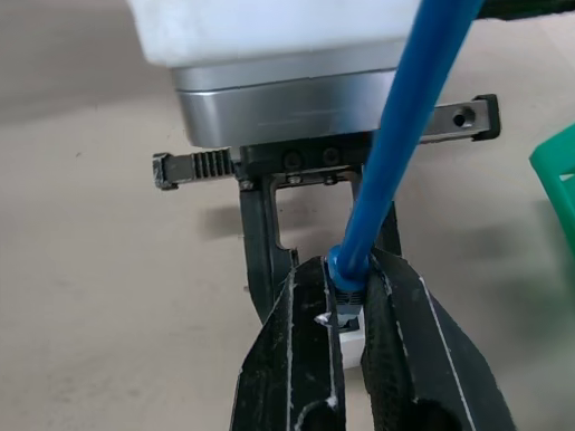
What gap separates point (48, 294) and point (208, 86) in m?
0.118

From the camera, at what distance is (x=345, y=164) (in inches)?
5.12

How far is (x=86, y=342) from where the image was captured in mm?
153

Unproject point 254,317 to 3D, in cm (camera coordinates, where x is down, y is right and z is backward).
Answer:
(3.6, -1.2, -15.6)

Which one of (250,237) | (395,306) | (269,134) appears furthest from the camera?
(250,237)

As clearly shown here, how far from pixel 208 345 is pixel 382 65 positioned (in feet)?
0.361

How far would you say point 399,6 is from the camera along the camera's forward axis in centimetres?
7.5

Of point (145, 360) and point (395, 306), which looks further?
point (145, 360)

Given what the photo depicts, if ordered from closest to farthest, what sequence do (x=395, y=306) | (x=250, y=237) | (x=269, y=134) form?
(x=395, y=306), (x=269, y=134), (x=250, y=237)

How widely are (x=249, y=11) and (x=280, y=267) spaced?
78mm

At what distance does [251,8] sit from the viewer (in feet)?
0.240

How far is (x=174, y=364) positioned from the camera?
149 millimetres

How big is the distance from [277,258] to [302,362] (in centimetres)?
7.1

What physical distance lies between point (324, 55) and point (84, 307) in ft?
0.420

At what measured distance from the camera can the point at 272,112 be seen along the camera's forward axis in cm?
8.9

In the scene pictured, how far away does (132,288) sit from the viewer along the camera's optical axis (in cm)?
16.2

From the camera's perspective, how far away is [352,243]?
80mm

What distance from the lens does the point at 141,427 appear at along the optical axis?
0.458ft

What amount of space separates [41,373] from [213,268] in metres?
0.066

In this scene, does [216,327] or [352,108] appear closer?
[352,108]

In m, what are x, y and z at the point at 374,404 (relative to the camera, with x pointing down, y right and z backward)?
(0.033, 0.015, -0.076)

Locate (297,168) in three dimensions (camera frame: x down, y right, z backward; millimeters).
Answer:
(-14, 3, -127)

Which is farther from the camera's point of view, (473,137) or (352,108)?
(473,137)
